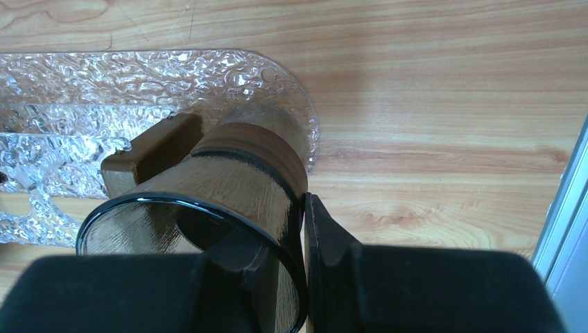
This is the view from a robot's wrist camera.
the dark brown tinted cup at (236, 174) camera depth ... 0.107 m
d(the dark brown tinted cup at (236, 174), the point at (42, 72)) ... 0.198 m
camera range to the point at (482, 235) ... 0.226 m
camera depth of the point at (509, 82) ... 0.176 m
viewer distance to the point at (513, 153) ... 0.195 m
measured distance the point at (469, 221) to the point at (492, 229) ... 0.019 m
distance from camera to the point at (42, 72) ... 0.208 m
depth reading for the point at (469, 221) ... 0.222 m
